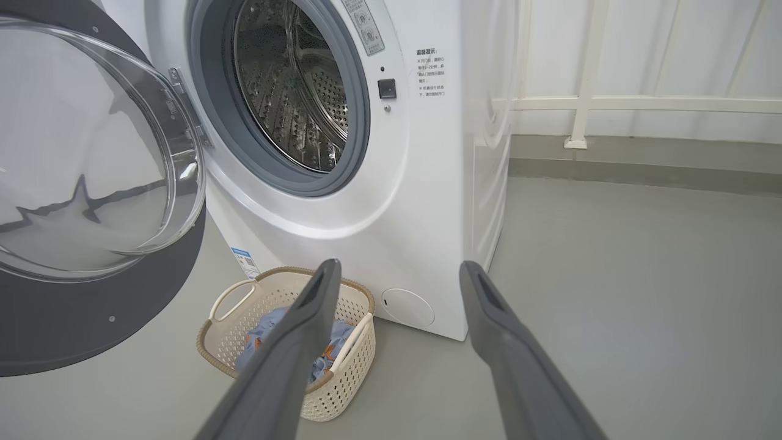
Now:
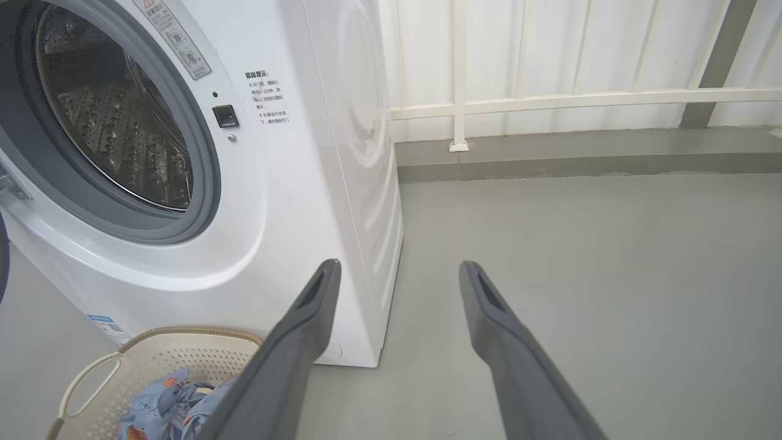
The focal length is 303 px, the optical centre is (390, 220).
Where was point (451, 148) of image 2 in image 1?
[566, 144]
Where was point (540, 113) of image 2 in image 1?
[679, 115]
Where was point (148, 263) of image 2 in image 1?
[290, 210]
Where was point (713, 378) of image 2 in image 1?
out of view
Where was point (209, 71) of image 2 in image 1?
[382, 48]
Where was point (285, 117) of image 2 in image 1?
[442, 90]
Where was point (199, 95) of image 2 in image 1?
[368, 69]
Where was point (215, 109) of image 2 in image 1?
[379, 81]
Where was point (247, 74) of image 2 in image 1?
[418, 51]
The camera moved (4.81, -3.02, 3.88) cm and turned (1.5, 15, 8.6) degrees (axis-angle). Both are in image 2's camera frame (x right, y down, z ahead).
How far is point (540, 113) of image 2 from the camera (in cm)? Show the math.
Same point in image 1: (679, 115)
Lens distortion: too large to triangulate
Estimated depth: about 111.3 cm
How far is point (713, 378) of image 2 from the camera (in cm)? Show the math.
Same point in image 1: out of view, so can't triangulate
Estimated depth: about 43.0 cm
